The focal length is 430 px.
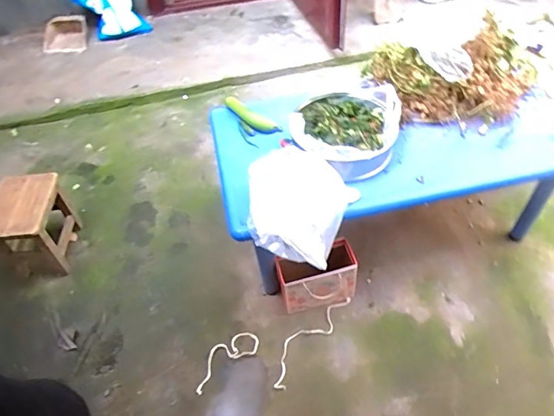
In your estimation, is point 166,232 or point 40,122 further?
point 40,122

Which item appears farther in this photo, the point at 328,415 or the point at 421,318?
the point at 421,318

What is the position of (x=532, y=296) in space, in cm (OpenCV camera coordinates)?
(86.6, 29.9, 140.3)

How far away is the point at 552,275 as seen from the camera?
4.770 feet

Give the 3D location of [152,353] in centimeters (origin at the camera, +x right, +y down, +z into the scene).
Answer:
(-40.3, 47.3, 140.6)

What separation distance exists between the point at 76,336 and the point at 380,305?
999mm

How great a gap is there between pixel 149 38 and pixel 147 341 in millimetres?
1797

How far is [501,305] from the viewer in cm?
140.6

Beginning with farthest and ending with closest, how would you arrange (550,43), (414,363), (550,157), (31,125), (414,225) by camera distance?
(550,43) → (31,125) → (414,225) → (414,363) → (550,157)

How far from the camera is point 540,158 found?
1.23 meters

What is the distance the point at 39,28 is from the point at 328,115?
1.93 meters

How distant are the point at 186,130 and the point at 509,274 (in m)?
1.57

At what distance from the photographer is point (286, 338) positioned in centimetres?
141.3

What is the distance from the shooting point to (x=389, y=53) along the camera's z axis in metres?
1.57

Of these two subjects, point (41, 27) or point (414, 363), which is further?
point (41, 27)

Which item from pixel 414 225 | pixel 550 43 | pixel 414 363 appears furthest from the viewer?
pixel 550 43

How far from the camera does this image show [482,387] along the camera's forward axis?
1.26 m

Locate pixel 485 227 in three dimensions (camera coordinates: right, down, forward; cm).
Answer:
(84.1, 7.8, 167.5)

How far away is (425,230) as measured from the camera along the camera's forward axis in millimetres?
1589

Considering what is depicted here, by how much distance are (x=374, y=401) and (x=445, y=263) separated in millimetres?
565

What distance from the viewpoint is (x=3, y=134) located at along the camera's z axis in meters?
2.00

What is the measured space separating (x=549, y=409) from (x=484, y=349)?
229 mm

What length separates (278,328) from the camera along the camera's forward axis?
1.43 metres
